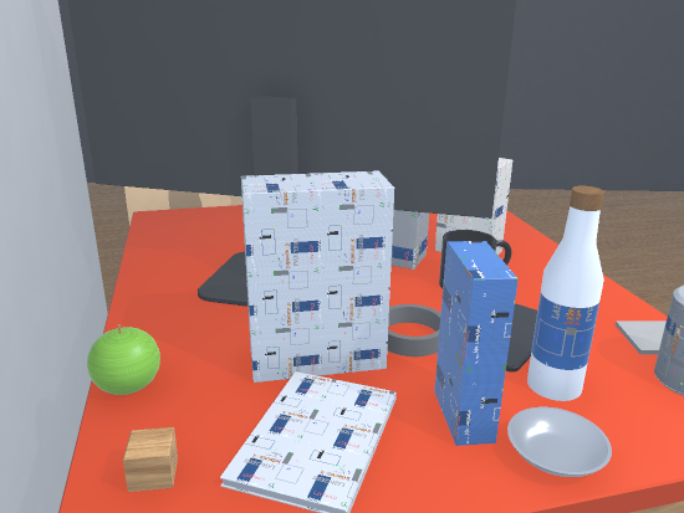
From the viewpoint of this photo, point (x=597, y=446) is 56.5 centimeters away.
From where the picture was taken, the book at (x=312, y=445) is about 56.8 centimeters away.
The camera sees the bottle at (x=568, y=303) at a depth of 60.4 centimeters.
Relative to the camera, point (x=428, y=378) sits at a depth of 68.7 centimeters.
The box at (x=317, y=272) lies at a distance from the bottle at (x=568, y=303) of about 26.1 centimeters.
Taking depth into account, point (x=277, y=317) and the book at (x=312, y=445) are 14.5 centimeters apart.
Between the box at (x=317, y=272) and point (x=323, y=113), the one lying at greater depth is point (x=323, y=113).
